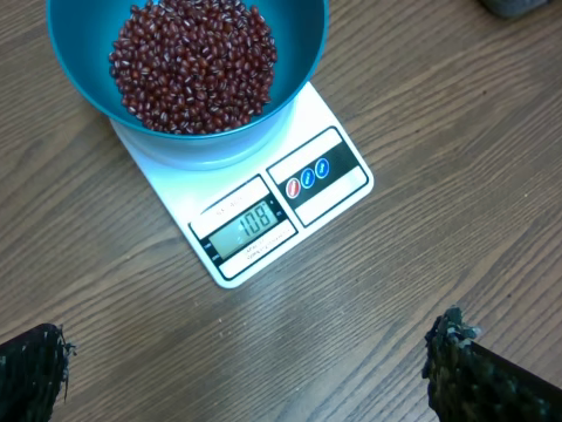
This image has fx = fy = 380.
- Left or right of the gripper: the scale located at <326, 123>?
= right
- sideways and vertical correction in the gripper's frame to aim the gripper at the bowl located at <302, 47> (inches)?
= right: 1.4, up: 2.3
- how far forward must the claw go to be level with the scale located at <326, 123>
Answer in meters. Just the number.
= 0.235
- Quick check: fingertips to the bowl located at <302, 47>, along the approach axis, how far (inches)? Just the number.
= 8.1
